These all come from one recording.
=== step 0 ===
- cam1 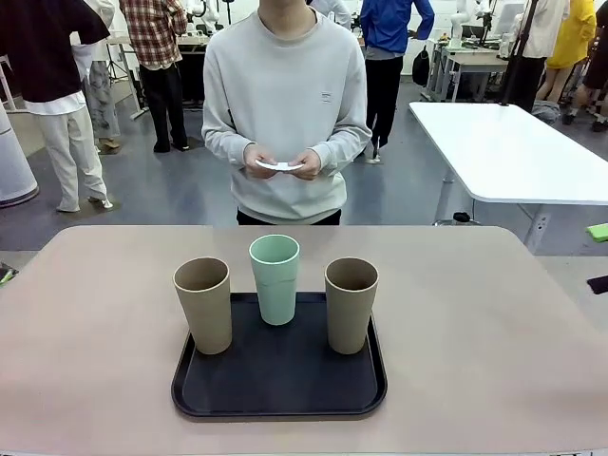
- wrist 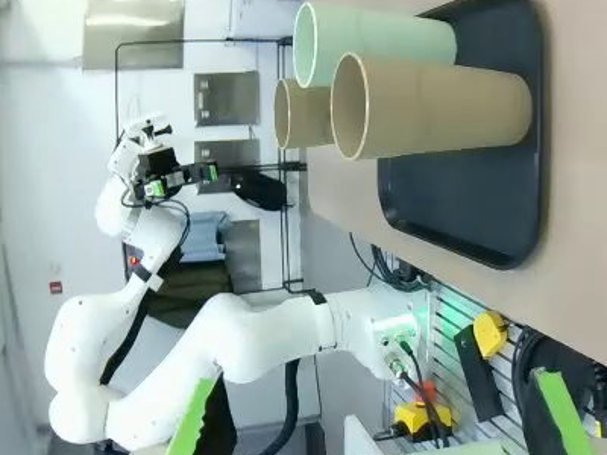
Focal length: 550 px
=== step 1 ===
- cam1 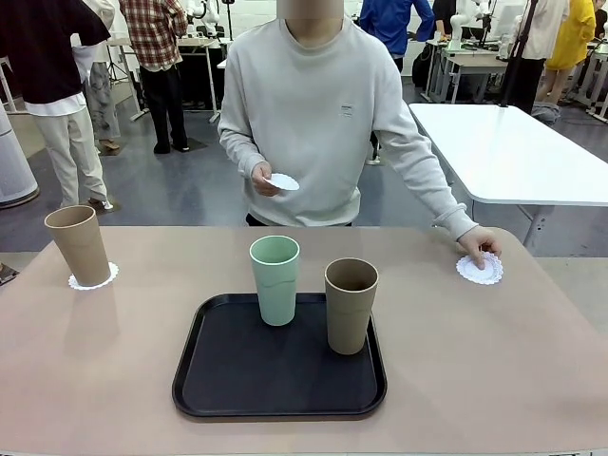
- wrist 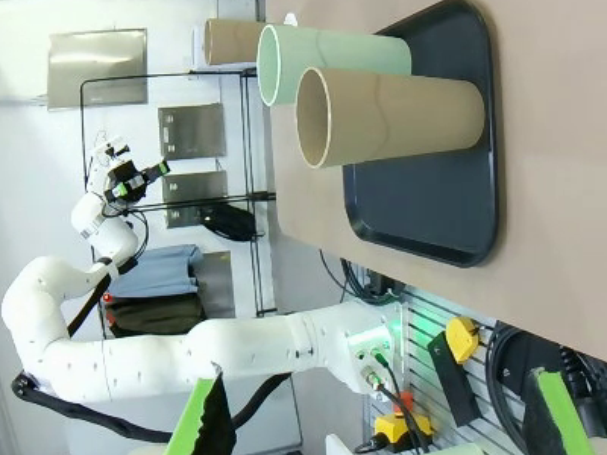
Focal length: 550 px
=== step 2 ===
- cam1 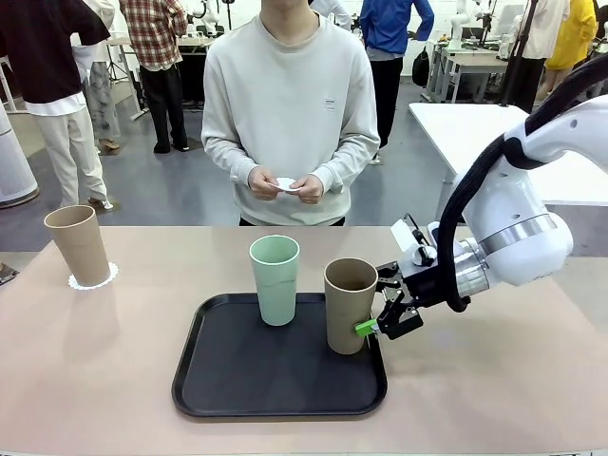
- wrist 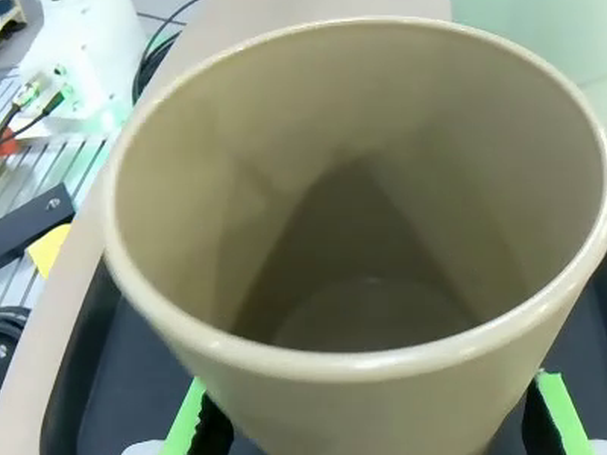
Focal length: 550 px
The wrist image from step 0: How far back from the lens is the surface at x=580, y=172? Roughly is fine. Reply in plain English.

Depth: 39 cm.

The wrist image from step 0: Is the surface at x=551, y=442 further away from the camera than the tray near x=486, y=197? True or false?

False

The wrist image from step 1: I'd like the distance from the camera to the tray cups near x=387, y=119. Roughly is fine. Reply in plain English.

Close to 44 cm.

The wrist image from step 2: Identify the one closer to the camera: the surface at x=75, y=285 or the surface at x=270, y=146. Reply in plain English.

I'd say the surface at x=270, y=146.

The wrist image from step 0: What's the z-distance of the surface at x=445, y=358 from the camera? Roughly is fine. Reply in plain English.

Maybe 91 cm.

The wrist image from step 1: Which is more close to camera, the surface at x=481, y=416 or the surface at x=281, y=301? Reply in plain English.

It looks like the surface at x=481, y=416 is nearer.

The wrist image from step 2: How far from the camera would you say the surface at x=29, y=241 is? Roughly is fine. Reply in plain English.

52 cm.

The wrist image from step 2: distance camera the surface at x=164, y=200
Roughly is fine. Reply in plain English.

The surface at x=164, y=200 sits about 11 cm away.

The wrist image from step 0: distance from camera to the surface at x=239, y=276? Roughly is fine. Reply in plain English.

It's roughly 449 cm from the lens.

